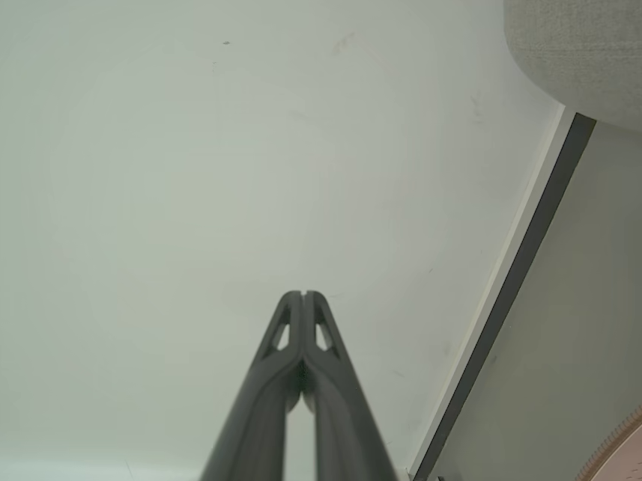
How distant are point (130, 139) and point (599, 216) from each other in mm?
752

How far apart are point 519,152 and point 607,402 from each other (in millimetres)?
417

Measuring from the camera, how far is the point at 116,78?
537 mm

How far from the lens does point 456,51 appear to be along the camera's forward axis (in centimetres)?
56.0

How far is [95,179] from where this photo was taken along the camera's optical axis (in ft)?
1.954

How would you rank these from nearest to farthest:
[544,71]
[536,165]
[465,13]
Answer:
[544,71] < [465,13] < [536,165]

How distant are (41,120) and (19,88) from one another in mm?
49

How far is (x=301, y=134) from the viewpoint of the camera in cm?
59.3

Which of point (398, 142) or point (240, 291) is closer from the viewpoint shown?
point (398, 142)

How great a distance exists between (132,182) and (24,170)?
0.566 ft

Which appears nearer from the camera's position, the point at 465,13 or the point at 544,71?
the point at 544,71

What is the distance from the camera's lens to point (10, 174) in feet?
1.892

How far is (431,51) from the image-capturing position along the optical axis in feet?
1.831

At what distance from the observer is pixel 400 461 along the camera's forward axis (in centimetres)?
98.3

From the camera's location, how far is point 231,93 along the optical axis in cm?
56.0

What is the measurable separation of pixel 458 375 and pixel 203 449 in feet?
2.248

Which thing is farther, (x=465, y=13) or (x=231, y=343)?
(x=231, y=343)

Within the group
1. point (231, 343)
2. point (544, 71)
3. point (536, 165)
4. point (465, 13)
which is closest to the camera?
point (544, 71)

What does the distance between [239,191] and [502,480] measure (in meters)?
0.789

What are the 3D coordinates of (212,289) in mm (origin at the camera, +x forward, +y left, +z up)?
(702, 214, -95)

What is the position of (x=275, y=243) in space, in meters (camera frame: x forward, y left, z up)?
(0.669, 0.085, -0.006)

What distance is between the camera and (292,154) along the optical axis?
1.985 ft

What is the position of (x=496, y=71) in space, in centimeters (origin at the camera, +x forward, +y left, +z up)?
(57.6, -26.1, 25.2)
